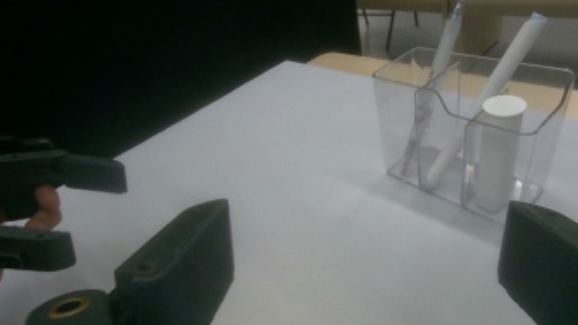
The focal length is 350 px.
<question>If the left and right halves of the photo were swapped, would the holder @ (425, 101) end up in the left half?</question>
<answer>yes</answer>
<question>If you stood in front of the camera, facing it, which way, right or left, would you turn your head to look straight at the white tube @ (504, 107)?</question>
<answer>left</answer>
